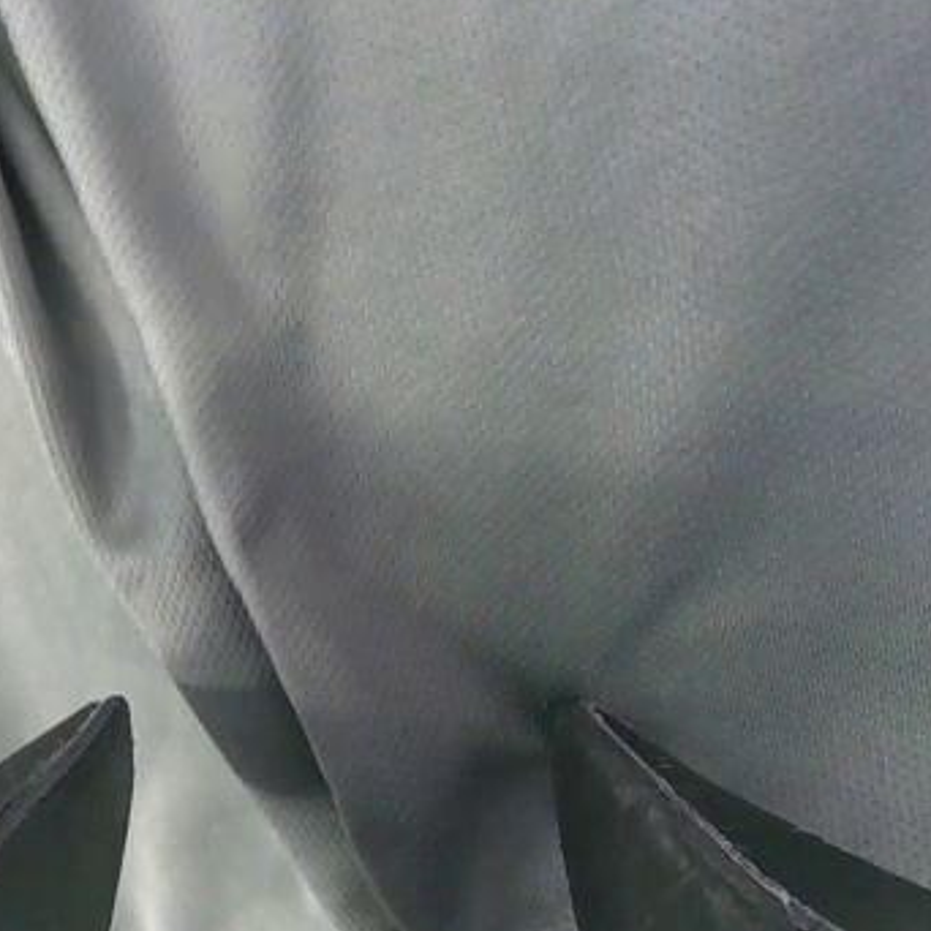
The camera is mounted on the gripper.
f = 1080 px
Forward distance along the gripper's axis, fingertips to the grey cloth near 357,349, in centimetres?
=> Still 2.7cm.
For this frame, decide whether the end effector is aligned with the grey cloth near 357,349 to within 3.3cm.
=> No
